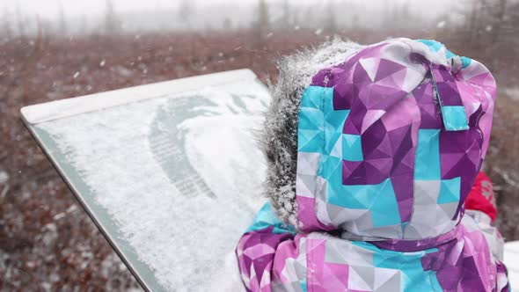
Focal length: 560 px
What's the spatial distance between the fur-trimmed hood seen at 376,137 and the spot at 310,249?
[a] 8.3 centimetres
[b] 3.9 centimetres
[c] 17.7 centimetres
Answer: [c]
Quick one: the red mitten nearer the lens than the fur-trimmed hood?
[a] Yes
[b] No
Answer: [b]
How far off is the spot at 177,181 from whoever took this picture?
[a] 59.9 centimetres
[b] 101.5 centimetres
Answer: [b]
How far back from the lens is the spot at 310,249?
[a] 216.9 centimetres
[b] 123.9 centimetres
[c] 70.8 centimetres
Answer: [c]
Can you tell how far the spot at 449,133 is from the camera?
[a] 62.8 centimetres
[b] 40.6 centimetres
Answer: [a]
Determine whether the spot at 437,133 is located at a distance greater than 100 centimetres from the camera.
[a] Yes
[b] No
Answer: [b]
